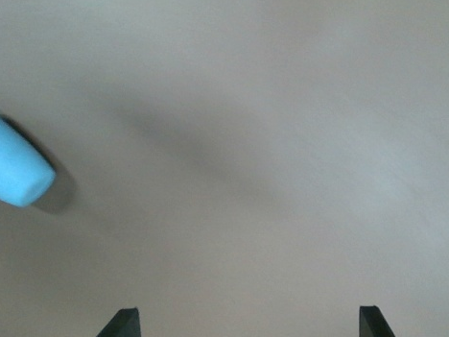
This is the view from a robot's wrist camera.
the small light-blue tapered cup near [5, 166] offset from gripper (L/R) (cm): 26.8 to the left
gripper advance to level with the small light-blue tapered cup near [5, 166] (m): 0.228
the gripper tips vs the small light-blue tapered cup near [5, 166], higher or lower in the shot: lower
